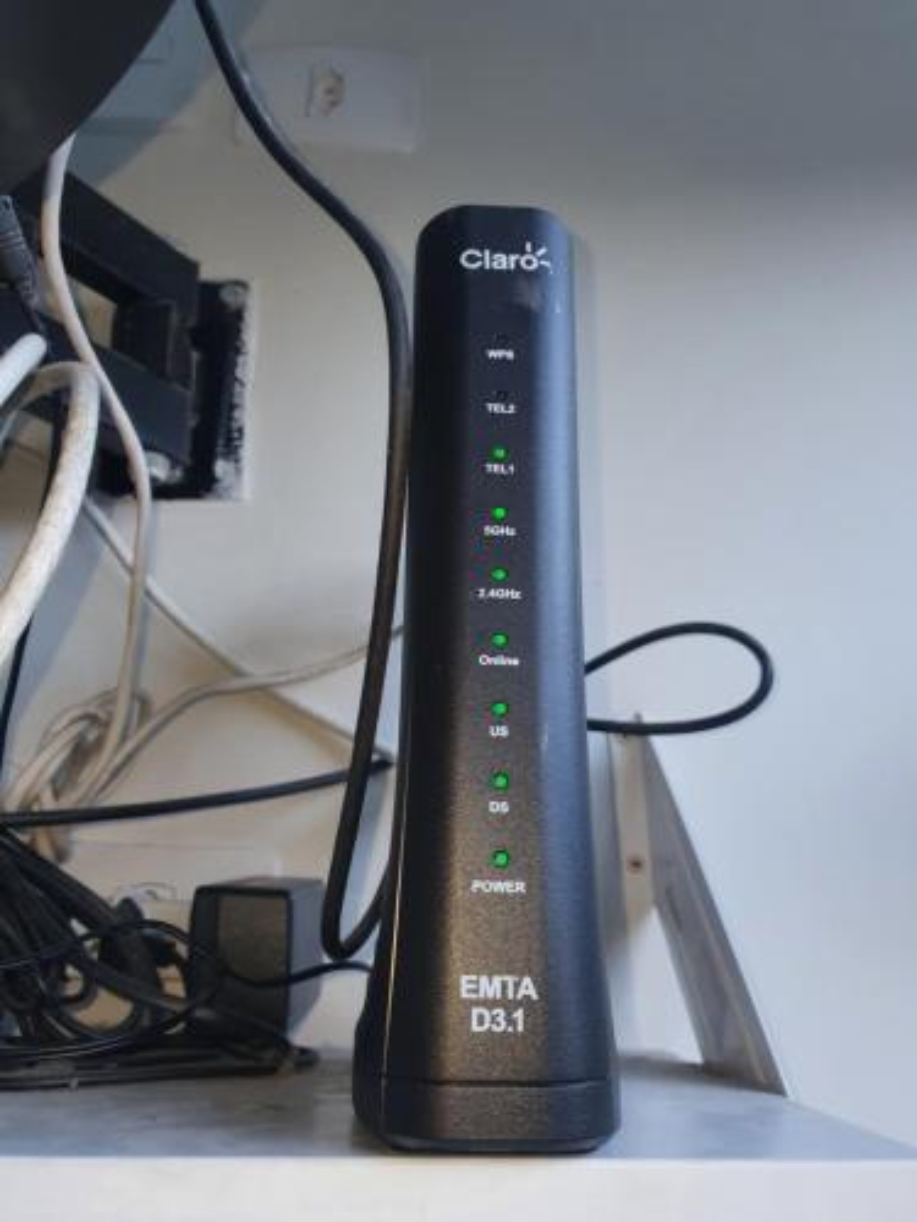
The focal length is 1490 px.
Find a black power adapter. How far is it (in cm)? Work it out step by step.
Location: (255, 951)
Opposite edges: (235, 1035), (272, 878)
Span in the image = sqrt((272 - 235)**2 + (1035 - 878)**2) = 161 px
Real span ~ 6.1 cm
Distance from the camera = focal length * real span / span in the image = 1490 * 6.1 / 161 = 56.5 cm
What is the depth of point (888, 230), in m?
0.711
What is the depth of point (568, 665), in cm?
44.5
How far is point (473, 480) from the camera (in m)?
0.452
